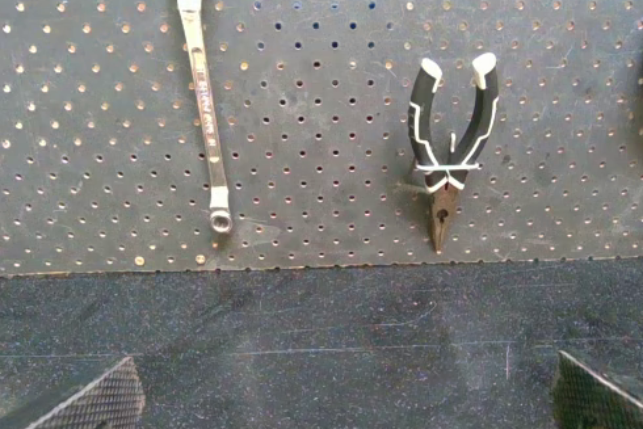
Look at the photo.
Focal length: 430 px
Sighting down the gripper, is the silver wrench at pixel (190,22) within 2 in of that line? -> No
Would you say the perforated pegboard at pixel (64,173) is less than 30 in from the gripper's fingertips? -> Yes
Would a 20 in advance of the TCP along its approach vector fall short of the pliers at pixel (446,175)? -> No
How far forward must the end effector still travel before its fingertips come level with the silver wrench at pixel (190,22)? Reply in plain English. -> It's 8.5 in.
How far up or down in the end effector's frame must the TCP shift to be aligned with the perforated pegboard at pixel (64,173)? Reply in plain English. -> It's 1.5 in down in the gripper's frame.
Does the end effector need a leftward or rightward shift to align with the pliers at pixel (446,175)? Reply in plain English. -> I'm going with right.
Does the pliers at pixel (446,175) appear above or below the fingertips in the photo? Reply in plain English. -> In the photo, the pliers at pixel (446,175) is above the fingertips.
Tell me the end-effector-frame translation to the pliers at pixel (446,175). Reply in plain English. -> You'd move 2.6 in right, 1.3 in down and 9.0 in forward.
